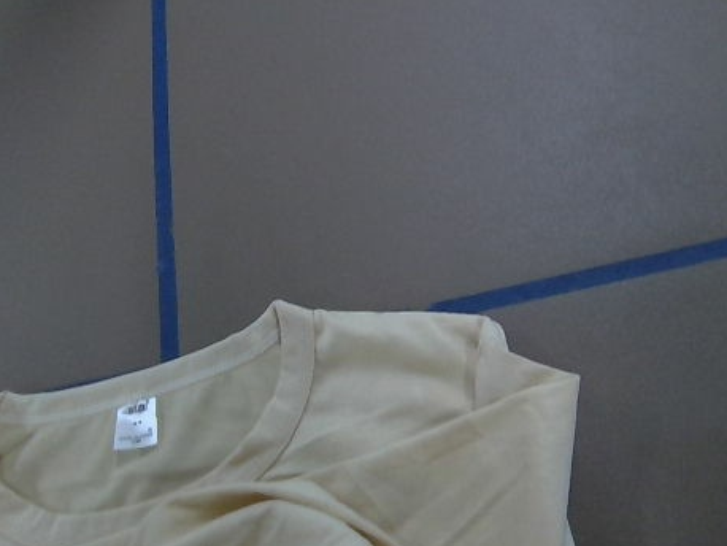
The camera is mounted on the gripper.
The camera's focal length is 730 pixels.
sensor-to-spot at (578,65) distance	408 millimeters.
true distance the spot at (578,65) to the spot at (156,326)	273 millimeters.
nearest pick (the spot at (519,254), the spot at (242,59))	The spot at (519,254).
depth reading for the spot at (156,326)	395 millimeters.
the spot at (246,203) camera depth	416 millimeters.
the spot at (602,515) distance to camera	307 millimeters.
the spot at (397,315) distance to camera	364 millimeters.
